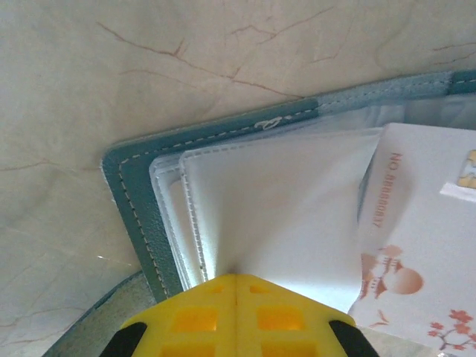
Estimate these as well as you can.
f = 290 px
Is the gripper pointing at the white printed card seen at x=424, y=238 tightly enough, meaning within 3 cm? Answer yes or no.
No

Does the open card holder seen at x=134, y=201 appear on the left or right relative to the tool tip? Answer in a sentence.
With respect to the fingers, the open card holder seen at x=134, y=201 is located on the left.

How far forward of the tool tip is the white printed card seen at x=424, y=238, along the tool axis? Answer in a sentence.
The along-axis distance from the fingertips to the white printed card seen at x=424, y=238 works out to 0.8 cm.

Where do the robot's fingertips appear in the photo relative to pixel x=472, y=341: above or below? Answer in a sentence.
In the photo, the robot's fingertips are above pixel x=472, y=341.

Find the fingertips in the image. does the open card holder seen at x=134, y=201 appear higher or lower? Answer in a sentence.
The open card holder seen at x=134, y=201 is higher in the image.

